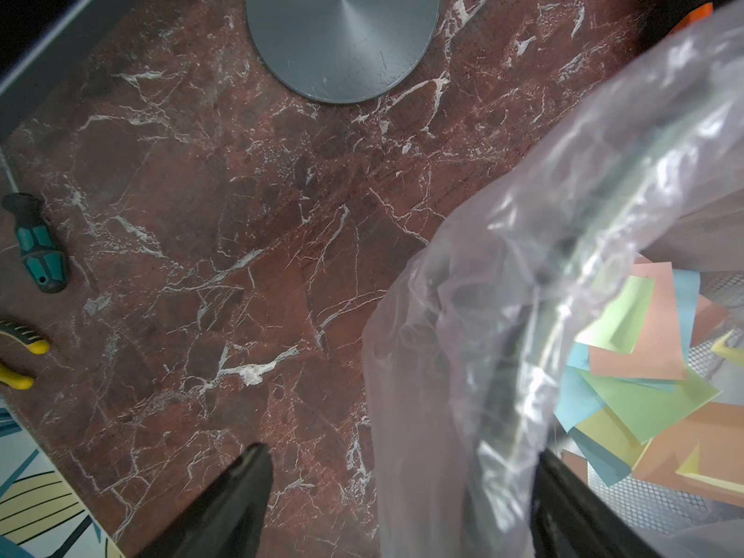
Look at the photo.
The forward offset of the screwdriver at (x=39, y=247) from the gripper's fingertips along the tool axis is 23.0 cm.
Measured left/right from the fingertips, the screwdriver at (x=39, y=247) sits 35.7 cm left.
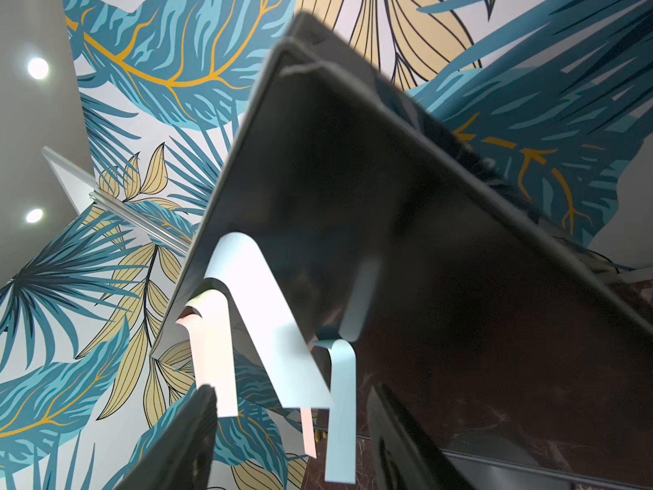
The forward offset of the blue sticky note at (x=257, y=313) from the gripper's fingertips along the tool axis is 3.7 cm.
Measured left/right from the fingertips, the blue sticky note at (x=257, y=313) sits 1.6 cm left.
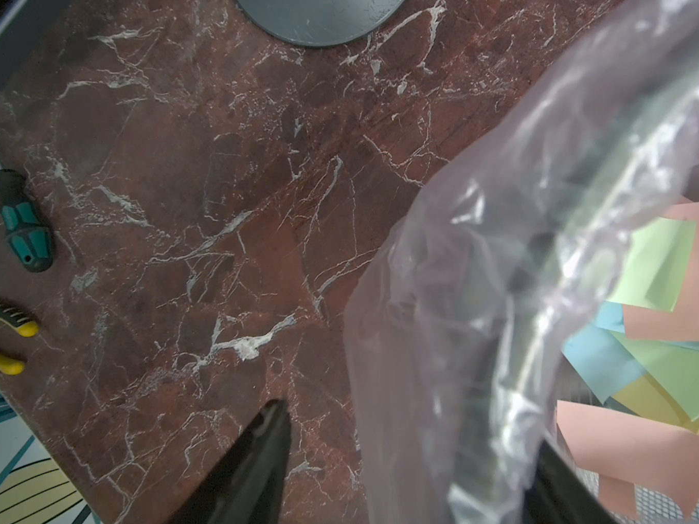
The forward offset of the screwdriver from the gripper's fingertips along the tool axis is 23.0 cm.
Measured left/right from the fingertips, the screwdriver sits 35.0 cm left.
